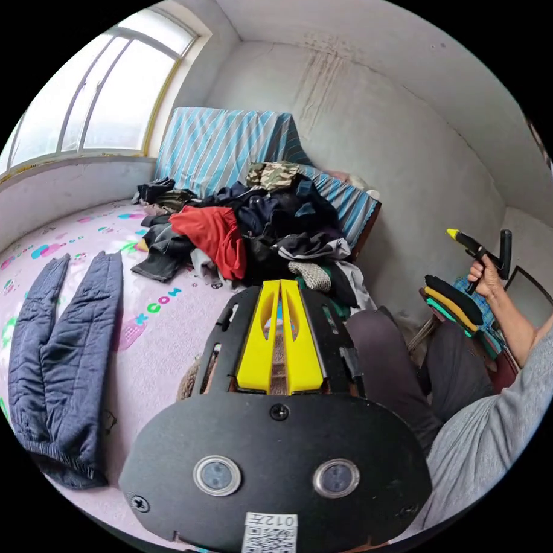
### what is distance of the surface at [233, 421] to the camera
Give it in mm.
41

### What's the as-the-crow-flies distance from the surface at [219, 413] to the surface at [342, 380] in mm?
50

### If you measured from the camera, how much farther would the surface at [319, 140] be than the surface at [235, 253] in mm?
835

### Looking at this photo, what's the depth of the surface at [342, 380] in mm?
59

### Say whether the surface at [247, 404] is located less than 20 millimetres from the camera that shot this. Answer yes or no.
no

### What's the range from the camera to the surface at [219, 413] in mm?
43

